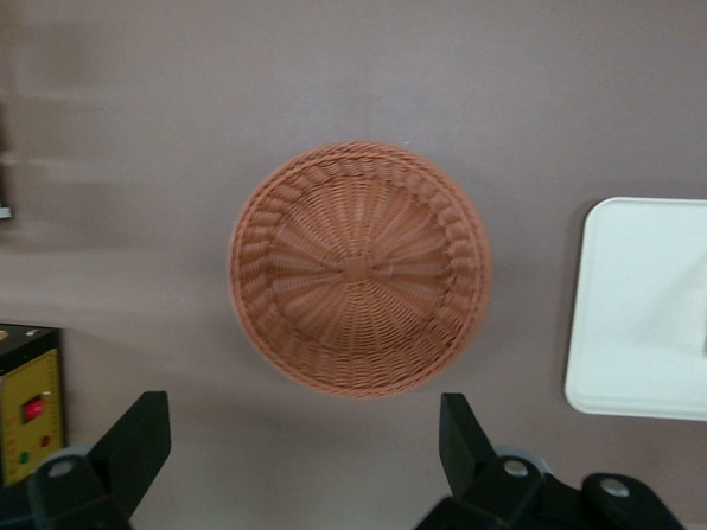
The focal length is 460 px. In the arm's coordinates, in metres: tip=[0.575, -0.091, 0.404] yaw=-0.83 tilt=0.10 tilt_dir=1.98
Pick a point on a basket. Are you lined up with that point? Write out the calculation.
Basket: at (361, 266)
Where the gripper would land: (360, 251)
Error right in the picture ≈ 0.000 m
Error up in the picture ≈ -0.018 m
Picture right, in the arm's axes = (cos(yaw), sin(yaw)) = (cos(-0.83), sin(-0.83)) = (0.675, -0.738)
Picture up, in the arm's axes = (-sin(yaw), cos(yaw)) = (0.738, 0.675)
Move = error right · picture right + error up · picture up = 0.000 · (0.675, -0.738) + (-0.018) · (0.738, 0.675) = (-0.013, -0.012) m
Goal = tip + move = (0.575, -0.091) + (-0.013, -0.012) = (0.562, -0.103) m
Length of the move = √((-0.013)² + (-0.012)²) = 0.018 m
Lined up (within 0.02 m)? 0.018 < 0.02, so yes
